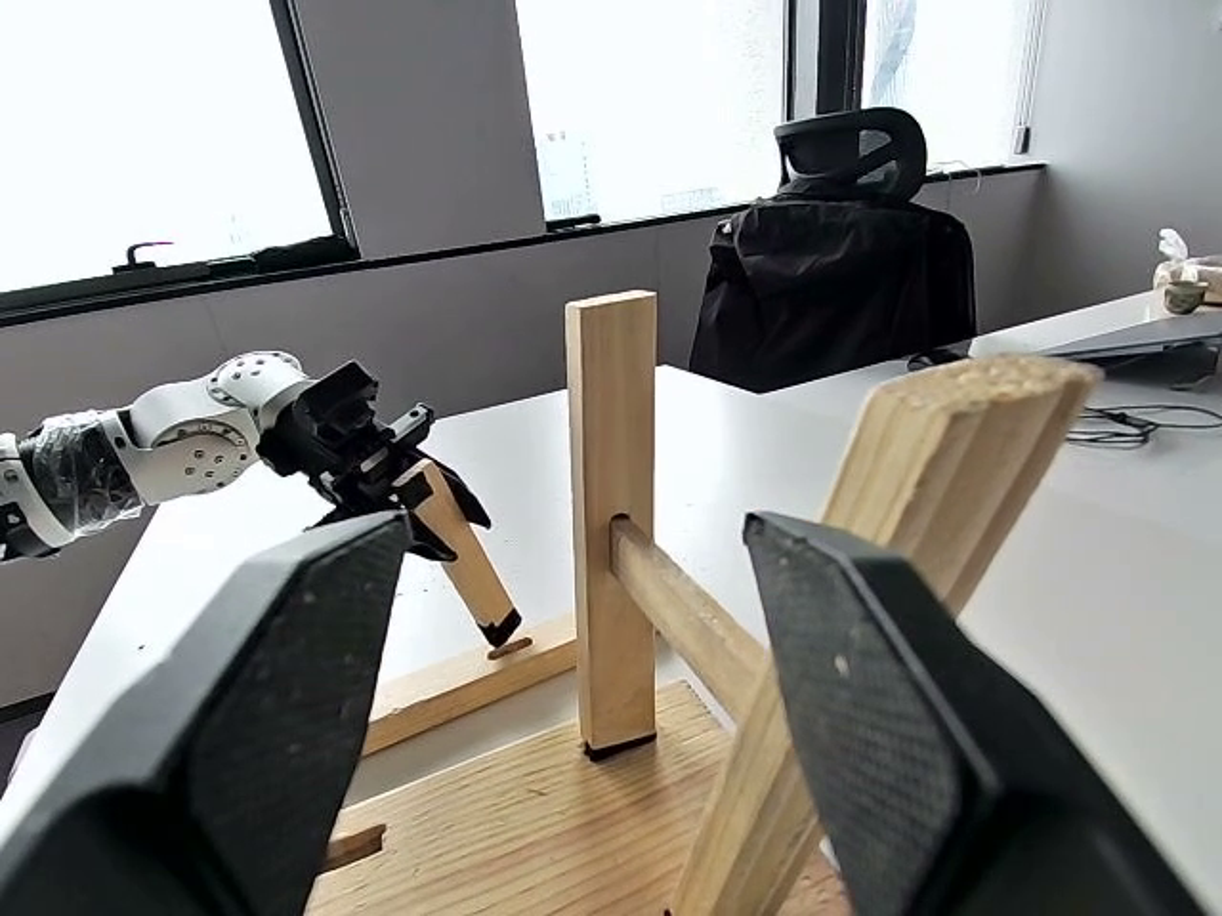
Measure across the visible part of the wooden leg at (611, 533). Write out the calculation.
True size ≈ 21.5 cm
Opposite edges: (611, 296), (611, 750)
Apparent size = 750 − 296 = 454 px
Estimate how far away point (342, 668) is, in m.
0.081
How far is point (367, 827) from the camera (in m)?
0.267
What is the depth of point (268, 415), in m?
0.350
